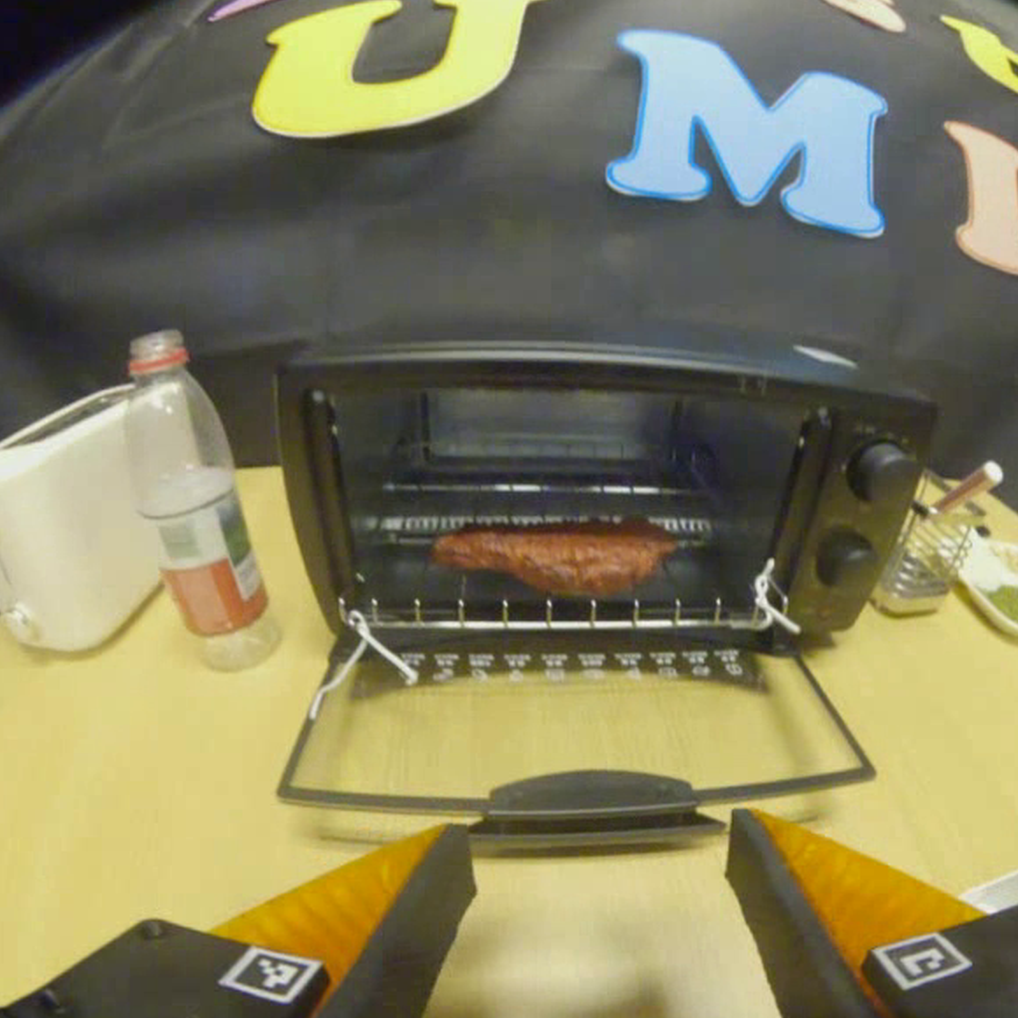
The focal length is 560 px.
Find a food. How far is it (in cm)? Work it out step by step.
Location: (583, 559)
Edge pixels: (443, 565), (667, 555)
Span in the image = √((667 - 443)² + (565 - 555)²) = 224 px
Physical span ≈ 13.1 cm
Distance from the camera = focal length · physical span / span in the image = 560 · 13.1 / 224 = 32.8 cm
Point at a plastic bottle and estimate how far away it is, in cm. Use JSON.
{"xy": [178, 441], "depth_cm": 24.0}
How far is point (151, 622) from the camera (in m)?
0.361
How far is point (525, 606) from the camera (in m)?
0.337
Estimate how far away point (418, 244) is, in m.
0.476
